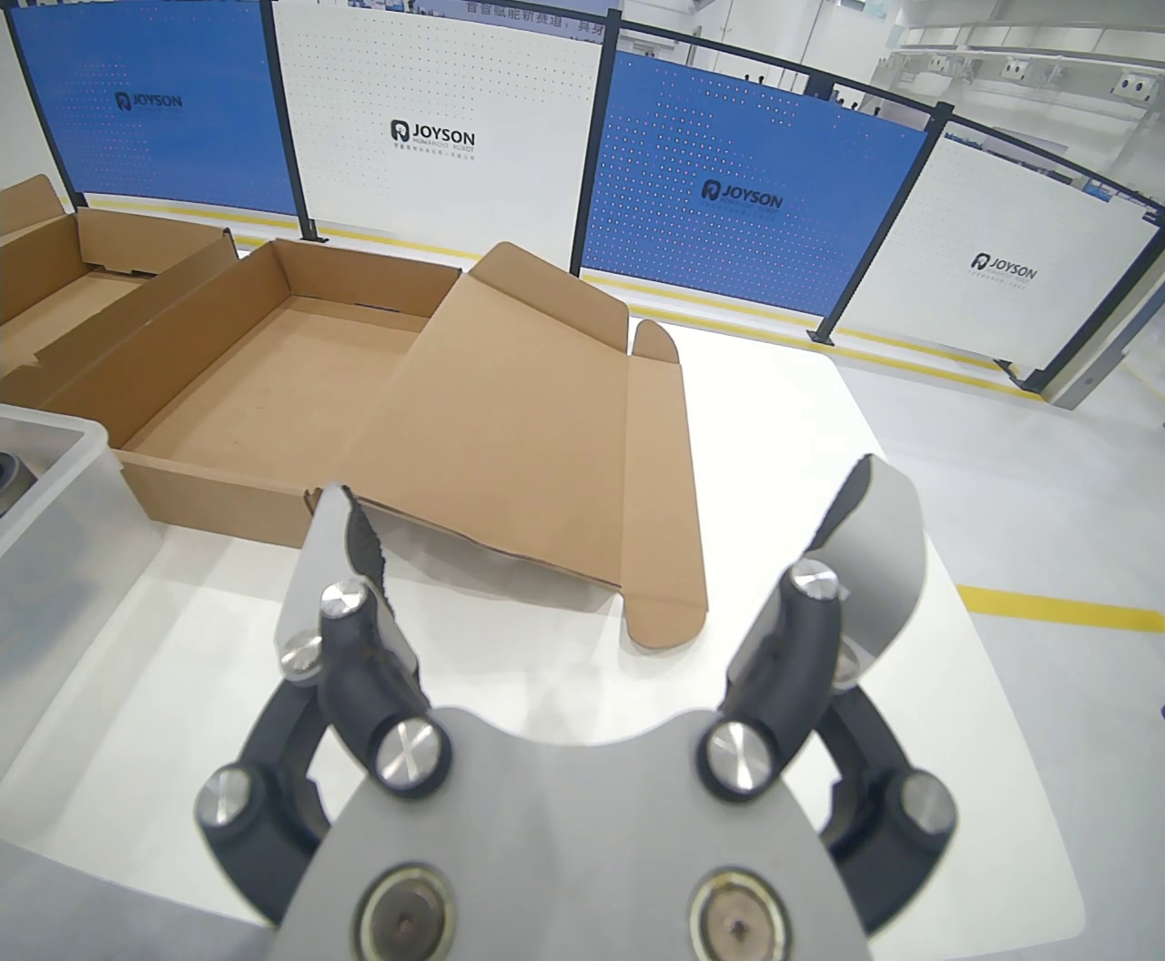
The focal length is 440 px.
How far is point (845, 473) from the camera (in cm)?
43.4
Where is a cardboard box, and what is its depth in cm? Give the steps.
Location: (487, 405)
Opposite edges: (135, 330), (692, 474)
Size in pixels = √((692 - 135)² + (474 - 330)²) = 575 px
True size ≈ 48.2 cm
Depth = focal length × true size / size in pixels = 440 × 48.2 / 575 = 36.9 cm
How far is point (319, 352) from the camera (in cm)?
43.4
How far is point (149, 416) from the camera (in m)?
0.342
